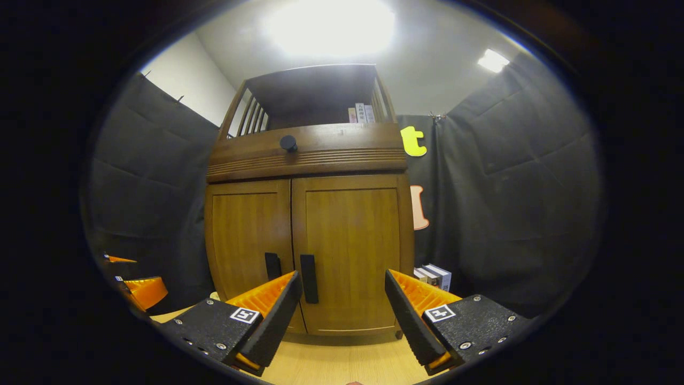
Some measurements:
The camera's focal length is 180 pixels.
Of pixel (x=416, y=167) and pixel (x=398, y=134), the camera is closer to pixel (x=398, y=134).
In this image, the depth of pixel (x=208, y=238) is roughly 38 centimetres.
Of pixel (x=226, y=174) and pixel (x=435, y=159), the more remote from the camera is pixel (x=435, y=159).
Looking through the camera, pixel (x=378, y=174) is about 40 centimetres away.
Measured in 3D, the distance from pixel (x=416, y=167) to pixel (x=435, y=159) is 15 centimetres.
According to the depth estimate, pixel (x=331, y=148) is 41 centimetres from the camera.
